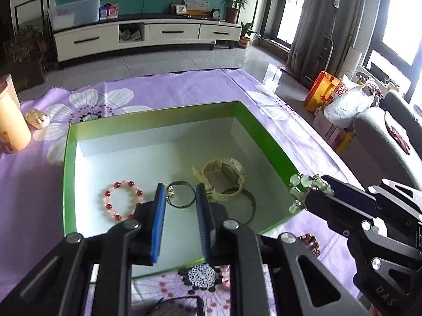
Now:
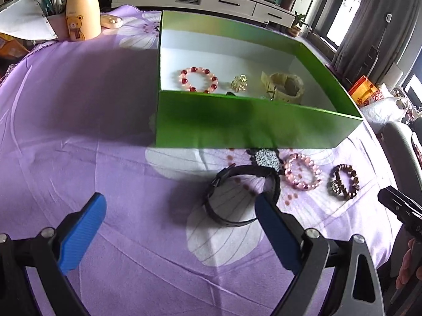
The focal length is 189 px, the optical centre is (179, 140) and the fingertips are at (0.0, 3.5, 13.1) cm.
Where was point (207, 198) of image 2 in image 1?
out of view
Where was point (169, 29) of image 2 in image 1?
[84, 140]
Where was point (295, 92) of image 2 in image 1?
[235, 179]
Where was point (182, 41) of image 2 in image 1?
[104, 146]
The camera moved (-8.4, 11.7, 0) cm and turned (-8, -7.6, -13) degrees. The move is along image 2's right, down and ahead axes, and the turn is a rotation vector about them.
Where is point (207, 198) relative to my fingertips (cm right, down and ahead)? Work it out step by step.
Match in image 1: out of view, so can't triangulate
Estimated depth ~ 15.3 cm
Right of the camera ~ 2.3 cm
Down from the camera ~ 4.9 cm
From the fingertips = (right, down, depth) - fingertips = (2.3, 4.9, 15.3) - (0.0, 3.5, 13.1) = (2.3, 1.4, 2.2) cm
Between the fingers? no
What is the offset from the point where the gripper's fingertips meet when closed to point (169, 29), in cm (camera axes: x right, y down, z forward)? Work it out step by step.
Match in image 1: (84, 140)
Lens distortion: too large to triangulate
Estimated depth ~ 27.3 cm
Right of the camera ~ -1.7 cm
Down from the camera ~ -18.3 cm
From the fingertips = (right, down, depth) - fingertips = (-1.7, -18.3, 27.3) - (0.0, 3.5, 13.1) = (-1.7, -21.8, 14.2) cm
Between the fingers? no
